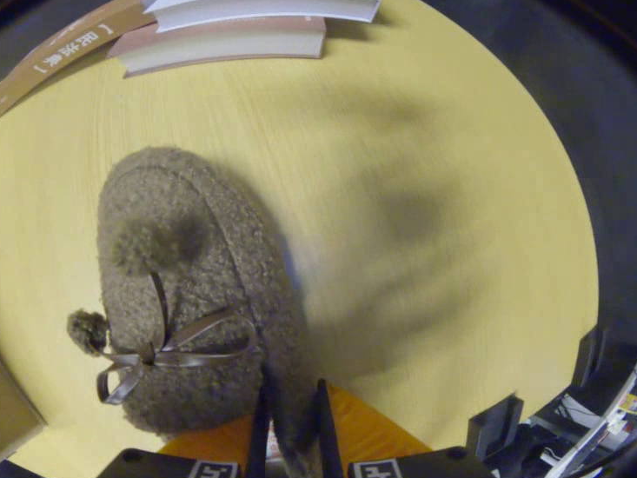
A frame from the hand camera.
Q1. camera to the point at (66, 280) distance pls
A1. 14.1 centimetres.

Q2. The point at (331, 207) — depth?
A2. 16.7 centimetres.

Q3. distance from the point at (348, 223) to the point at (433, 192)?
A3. 6.4 centimetres.

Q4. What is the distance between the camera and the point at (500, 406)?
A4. 16.2 centimetres.

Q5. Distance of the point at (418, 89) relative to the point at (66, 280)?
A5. 31.2 centimetres.

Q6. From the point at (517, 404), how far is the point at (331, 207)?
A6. 24.5 centimetres.

